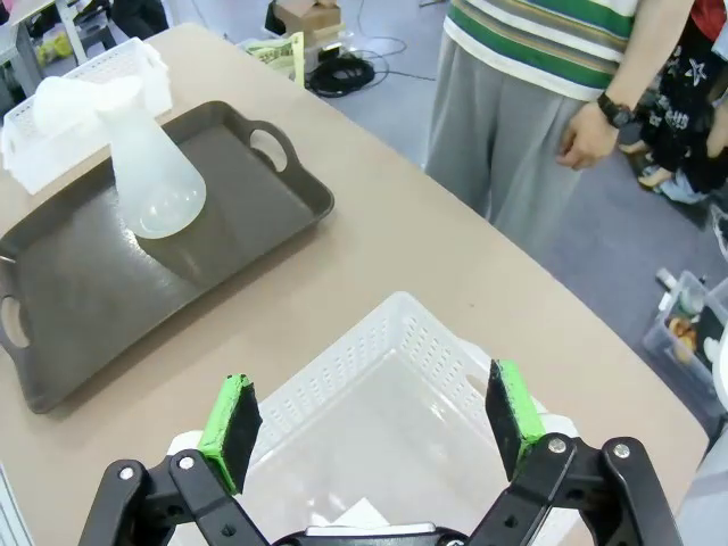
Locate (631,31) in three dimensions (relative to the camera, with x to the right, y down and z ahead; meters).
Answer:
(0.385, -0.363, 0.427)

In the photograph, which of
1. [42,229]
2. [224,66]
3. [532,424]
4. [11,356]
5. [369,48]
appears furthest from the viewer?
[369,48]

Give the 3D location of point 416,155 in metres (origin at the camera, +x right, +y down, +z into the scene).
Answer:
(0.231, -0.571, 1.781)

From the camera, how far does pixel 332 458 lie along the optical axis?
1.035 feet

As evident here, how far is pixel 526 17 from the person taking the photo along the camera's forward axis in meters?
0.479

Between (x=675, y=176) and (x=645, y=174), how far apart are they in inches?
7.26

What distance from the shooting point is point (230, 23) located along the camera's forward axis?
2.541 m

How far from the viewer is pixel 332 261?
0.417 m

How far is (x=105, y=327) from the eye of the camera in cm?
36.6

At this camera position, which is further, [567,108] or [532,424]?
[567,108]

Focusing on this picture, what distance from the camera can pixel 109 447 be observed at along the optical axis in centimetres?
30.7

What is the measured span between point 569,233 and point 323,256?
1.494m

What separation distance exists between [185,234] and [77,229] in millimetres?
166

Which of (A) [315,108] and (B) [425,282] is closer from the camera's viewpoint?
(B) [425,282]

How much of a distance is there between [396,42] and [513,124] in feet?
6.890

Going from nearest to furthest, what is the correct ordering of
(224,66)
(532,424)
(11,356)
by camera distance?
(532,424), (11,356), (224,66)

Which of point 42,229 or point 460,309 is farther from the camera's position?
point 42,229

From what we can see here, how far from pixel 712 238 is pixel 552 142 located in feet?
5.894

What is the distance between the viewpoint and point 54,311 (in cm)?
37.3

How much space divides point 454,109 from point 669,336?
1176 mm

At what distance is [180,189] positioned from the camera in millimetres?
396

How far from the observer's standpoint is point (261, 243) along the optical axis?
0.422m

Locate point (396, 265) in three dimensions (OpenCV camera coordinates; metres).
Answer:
(0.031, -0.017, 0.415)
